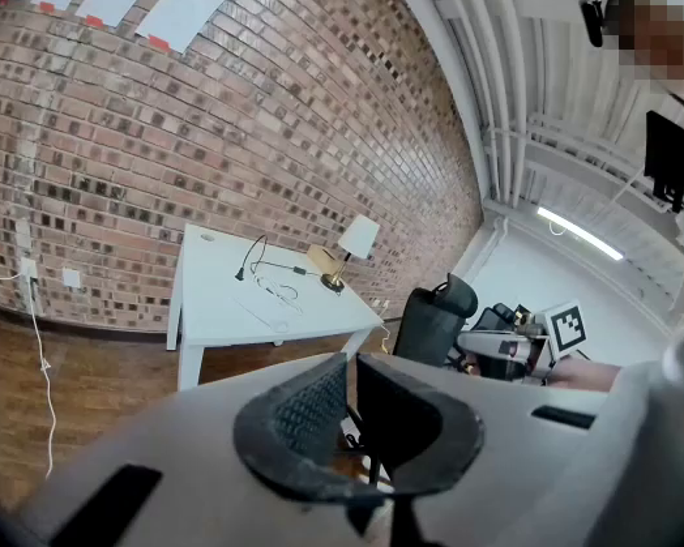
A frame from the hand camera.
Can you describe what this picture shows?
A gripper's dark jaws are in the foreground of a room with a brick wall, a desk with a lamp and cord on it, and office chairs further back.

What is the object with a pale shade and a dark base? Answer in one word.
Lamp

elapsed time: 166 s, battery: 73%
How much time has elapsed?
The elapsed time is 166 s.

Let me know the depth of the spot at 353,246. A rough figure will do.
Estimated at 35 inches.

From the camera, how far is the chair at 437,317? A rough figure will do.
Somewhere near 35 inches.

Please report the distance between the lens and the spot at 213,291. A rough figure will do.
20 inches, roughly.

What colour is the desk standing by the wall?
White

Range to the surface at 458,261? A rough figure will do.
140 inches.

